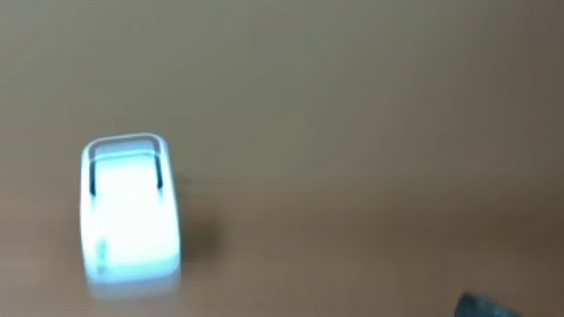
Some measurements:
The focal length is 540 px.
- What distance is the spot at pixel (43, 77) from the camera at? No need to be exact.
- 59 centimetres
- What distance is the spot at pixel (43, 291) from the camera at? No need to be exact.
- 45 centimetres
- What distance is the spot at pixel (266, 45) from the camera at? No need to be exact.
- 59 centimetres
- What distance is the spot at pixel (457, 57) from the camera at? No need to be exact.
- 60 centimetres
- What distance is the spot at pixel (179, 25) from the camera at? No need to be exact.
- 57 centimetres
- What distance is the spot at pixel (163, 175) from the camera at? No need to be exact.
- 51 centimetres
